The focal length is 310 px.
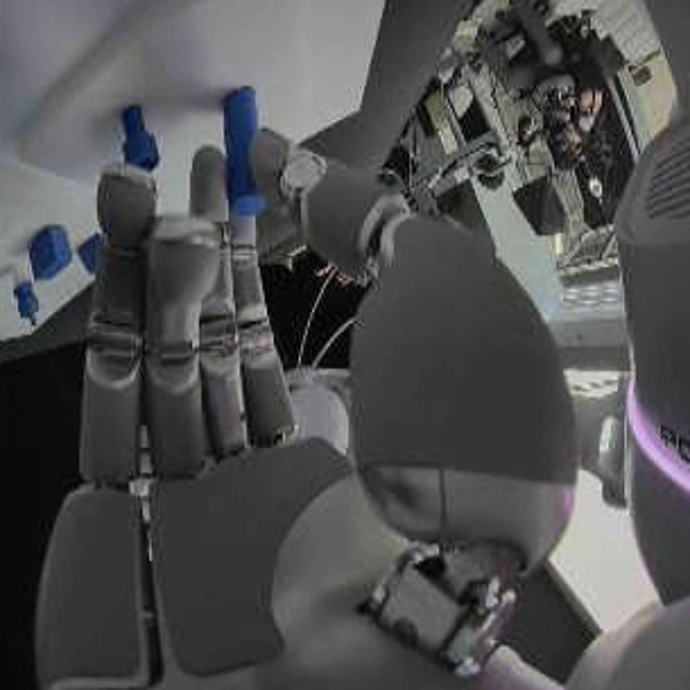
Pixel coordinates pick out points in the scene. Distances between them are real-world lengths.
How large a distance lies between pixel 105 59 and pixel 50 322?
0.33 m

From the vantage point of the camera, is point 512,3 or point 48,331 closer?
point 48,331

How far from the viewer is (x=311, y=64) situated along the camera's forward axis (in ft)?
0.40

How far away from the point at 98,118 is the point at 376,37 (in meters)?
0.14

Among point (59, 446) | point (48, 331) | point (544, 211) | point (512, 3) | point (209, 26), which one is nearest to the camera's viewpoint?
point (209, 26)

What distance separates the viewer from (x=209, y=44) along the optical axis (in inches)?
2.93

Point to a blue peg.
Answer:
(243, 148)

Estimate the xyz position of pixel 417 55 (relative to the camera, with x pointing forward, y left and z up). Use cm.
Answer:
(17.1, -5.8, 16.1)

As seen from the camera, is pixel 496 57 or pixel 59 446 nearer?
pixel 59 446

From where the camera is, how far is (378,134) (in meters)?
0.29

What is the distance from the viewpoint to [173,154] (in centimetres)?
12.3

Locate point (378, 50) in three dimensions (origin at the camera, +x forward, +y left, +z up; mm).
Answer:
(146, -26, 140)

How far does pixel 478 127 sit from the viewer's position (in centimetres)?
123.3

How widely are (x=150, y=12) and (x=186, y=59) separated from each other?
0.077 feet

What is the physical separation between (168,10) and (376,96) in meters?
0.19

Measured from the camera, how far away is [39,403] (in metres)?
0.49

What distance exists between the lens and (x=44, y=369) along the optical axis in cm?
53.5

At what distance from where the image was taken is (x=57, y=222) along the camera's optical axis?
10.2 centimetres
